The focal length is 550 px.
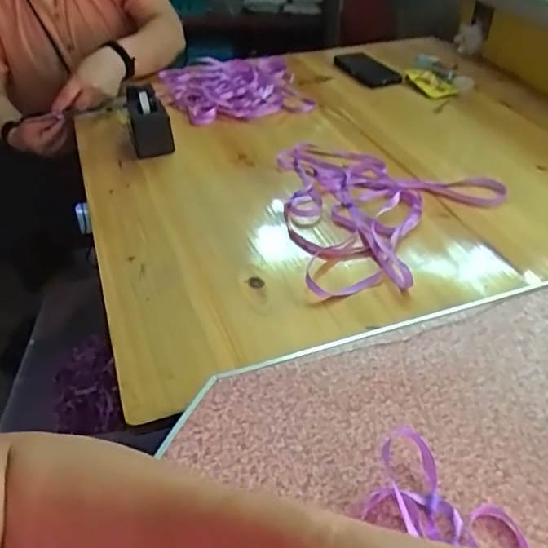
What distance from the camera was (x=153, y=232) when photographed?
29.04 inches

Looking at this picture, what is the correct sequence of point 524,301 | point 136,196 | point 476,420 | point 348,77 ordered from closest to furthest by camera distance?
point 476,420, point 524,301, point 136,196, point 348,77

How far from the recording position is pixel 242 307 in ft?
2.048

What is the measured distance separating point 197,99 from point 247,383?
641 millimetres

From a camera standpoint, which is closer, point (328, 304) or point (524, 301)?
point (524, 301)

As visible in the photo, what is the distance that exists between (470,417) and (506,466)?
0.156 ft

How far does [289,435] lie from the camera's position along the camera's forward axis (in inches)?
17.98

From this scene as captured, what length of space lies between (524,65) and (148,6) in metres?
0.715

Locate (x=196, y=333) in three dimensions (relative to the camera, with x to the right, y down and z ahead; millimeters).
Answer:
(-84, 64, 595)

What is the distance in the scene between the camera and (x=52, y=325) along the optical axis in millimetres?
1349

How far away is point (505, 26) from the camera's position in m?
1.011

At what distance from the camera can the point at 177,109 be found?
0.971 m

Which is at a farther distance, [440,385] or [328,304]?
[328,304]

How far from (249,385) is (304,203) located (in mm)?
328

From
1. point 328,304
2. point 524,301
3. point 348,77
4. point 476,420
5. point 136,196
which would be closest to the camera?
point 476,420

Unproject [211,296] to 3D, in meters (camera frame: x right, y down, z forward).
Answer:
(-0.071, 0.026, 0.630)

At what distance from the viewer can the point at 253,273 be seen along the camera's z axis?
660 millimetres

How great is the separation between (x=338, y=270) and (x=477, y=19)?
70.3 centimetres

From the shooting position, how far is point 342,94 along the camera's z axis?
1003mm

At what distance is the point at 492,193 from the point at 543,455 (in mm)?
406

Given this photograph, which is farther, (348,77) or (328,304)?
(348,77)

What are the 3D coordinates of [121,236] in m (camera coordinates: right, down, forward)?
(-0.199, -0.050, 0.724)

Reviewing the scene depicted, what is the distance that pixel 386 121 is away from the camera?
939 millimetres
